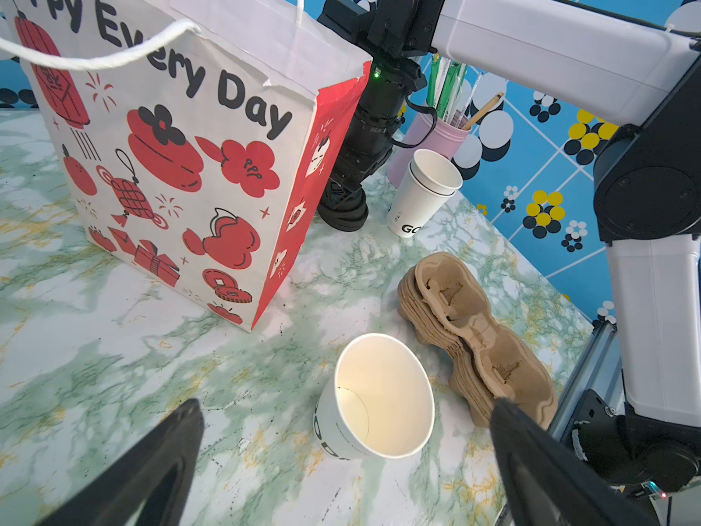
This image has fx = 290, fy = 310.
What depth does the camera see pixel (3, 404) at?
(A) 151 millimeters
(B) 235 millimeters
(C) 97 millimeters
(B)
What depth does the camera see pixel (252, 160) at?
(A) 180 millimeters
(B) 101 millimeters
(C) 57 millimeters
(A)
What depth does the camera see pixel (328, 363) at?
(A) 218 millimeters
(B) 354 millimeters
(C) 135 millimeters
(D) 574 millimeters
(B)
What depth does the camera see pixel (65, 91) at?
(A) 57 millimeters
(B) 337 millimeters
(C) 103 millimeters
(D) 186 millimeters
(D)
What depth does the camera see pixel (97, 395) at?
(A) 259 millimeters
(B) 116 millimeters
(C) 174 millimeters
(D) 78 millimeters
(A)
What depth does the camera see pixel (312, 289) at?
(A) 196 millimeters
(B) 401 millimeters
(B)
